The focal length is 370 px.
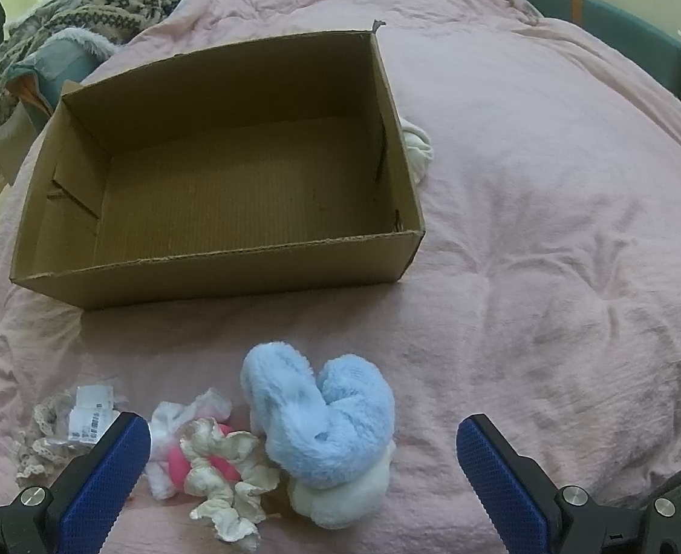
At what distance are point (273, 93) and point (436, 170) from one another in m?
0.177

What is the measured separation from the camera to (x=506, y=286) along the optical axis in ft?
0.873

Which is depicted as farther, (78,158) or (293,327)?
(78,158)

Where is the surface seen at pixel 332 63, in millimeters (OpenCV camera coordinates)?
(-2, -179, 276)

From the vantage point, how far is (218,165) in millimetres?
327

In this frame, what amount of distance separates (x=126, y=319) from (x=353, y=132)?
26.2 centimetres

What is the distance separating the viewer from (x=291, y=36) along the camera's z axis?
24.7 cm

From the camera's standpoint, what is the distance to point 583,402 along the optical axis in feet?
0.603

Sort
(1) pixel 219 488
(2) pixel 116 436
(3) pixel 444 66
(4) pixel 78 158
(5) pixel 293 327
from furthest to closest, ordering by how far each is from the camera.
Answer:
(3) pixel 444 66, (4) pixel 78 158, (5) pixel 293 327, (1) pixel 219 488, (2) pixel 116 436

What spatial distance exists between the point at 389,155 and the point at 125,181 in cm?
26.2

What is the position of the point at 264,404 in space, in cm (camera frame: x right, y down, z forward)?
(-3.1, 5.3, 14.5)

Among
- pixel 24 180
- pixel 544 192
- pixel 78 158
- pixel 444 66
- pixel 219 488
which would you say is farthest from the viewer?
pixel 444 66

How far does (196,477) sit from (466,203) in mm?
312

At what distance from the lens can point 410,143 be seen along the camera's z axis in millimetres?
341

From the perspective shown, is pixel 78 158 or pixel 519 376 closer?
pixel 519 376

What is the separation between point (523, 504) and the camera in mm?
64

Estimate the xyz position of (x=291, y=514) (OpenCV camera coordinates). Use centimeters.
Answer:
(-2.2, 11.4, 15.2)

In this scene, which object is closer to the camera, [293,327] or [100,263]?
[293,327]

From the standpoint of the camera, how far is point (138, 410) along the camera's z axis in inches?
8.41

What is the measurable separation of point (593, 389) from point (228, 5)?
1.388 m

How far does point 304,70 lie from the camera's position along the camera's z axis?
0.920 feet

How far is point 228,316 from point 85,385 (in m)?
0.121

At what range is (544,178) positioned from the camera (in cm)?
34.7
